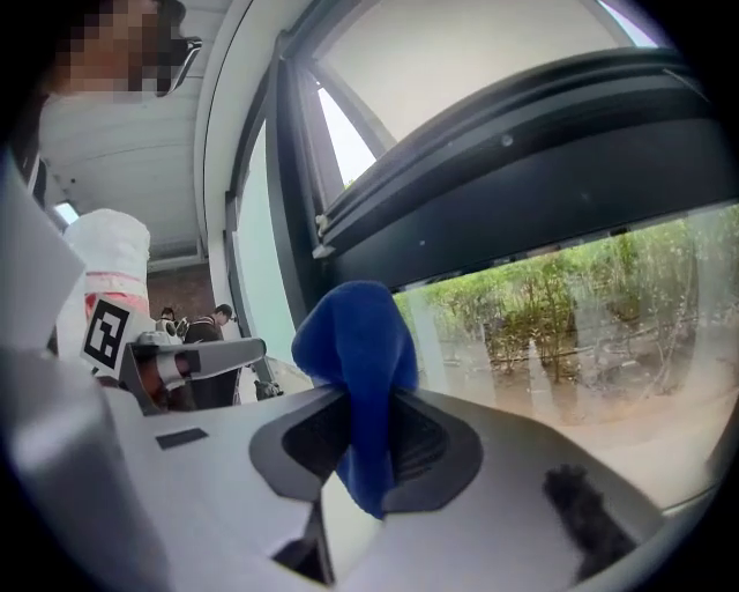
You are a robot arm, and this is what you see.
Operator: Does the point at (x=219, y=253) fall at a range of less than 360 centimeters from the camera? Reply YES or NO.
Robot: YES
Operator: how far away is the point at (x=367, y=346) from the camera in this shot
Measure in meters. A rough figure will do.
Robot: It's roughly 0.10 meters from the lens.
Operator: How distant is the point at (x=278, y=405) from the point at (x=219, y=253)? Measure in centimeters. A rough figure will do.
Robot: About 311 centimeters apart.
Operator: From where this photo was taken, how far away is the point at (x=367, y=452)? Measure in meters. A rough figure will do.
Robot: The depth is 0.08 meters.
